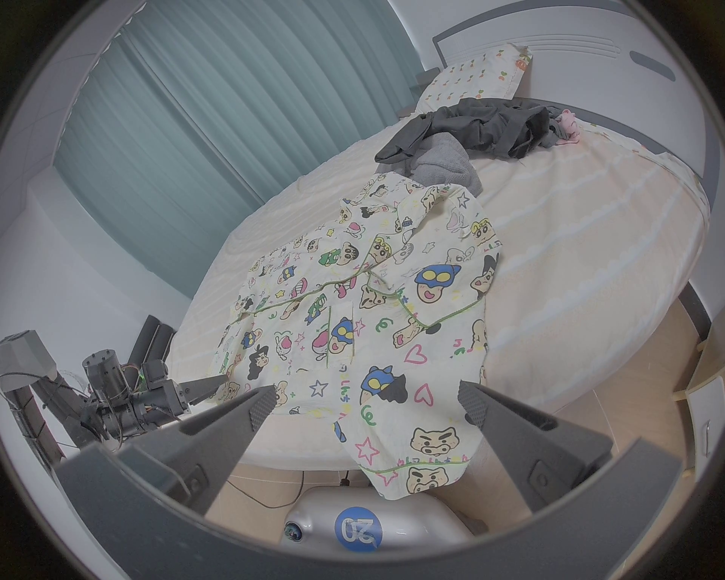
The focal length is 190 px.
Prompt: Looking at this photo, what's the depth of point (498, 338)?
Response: Point (498, 338) sits about 169 mm away.

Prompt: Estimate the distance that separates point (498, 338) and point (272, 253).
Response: Straight line: 603 mm.

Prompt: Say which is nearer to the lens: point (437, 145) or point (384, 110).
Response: Point (437, 145), I think.

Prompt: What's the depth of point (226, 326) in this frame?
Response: Approximately 469 mm.

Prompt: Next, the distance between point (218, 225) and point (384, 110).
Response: It's about 1736 mm.

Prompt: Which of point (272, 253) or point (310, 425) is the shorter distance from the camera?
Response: Point (310, 425), it seems.

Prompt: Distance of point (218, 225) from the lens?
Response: Depth: 1502 mm.

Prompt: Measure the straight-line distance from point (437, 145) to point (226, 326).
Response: Close to 673 mm.

